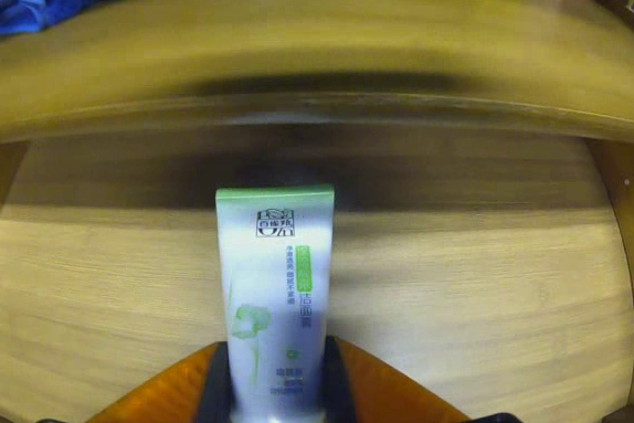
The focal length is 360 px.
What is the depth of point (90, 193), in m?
0.266
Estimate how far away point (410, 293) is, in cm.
20.1
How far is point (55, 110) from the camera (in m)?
0.124
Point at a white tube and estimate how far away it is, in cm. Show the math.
Pixel: (274, 313)
Edges: (226, 331), (325, 331)
Span in the image = 325 - 226 = 99 px
Physical span: about 3.5 cm
Depth = focal length * physical span / span in the image = 360 * 3.5 / 99 = 12.7 cm
